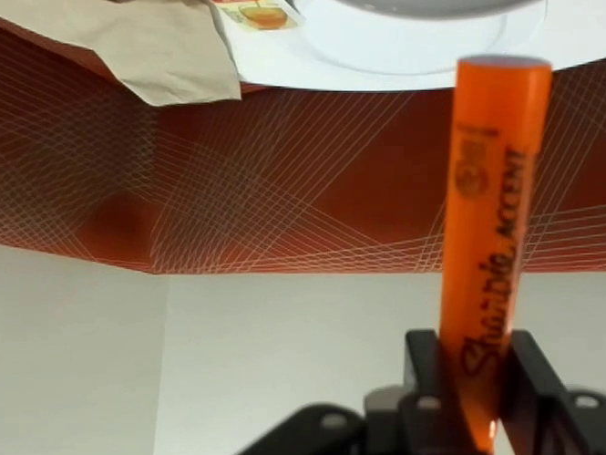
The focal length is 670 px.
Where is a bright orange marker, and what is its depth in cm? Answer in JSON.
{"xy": [504, 83], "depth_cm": 12.7}
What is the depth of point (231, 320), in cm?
166.2
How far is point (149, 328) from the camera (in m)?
1.73
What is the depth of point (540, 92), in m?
0.13
